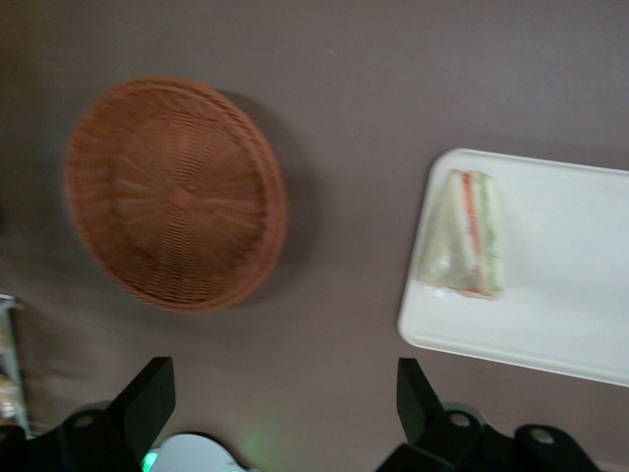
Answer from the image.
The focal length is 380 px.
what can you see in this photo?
there's a round wicker basket, a white tray with a wrapped sandwich on it, black gripper fingers, a white rounded object at the bottom and part of a container at the left edge.

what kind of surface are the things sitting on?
they're on a plain, smooth greyish-brown surface.

What's the range from the camera to the basket at (175, 192)?
50.4 cm

How far off is point (252, 28) from whoever took this picture?
43.8 cm

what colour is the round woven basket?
orangey brown

